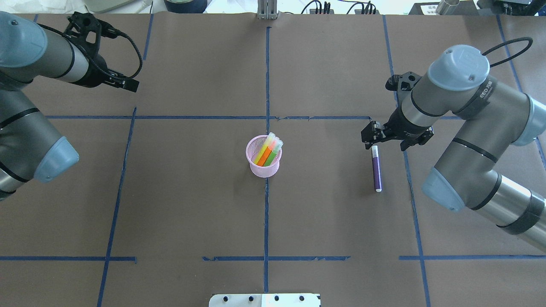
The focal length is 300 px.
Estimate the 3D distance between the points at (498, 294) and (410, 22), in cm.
85.7
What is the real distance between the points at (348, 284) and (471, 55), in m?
0.564
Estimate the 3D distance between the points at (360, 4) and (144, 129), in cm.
91.8
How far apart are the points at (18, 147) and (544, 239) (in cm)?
82.7
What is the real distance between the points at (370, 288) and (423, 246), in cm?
17.8
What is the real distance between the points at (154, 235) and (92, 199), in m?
0.204
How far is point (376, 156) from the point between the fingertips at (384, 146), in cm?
9.6
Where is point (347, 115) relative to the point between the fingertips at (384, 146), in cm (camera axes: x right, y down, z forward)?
-5.6, -9.6, 14.4
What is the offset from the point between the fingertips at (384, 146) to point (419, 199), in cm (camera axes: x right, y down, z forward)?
11.7, 14.3, 5.9
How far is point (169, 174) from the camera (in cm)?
82.9
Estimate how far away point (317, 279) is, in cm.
73.9
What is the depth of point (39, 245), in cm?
75.9
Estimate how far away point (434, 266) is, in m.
0.754
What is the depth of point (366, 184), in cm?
82.7
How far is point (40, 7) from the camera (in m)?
1.154
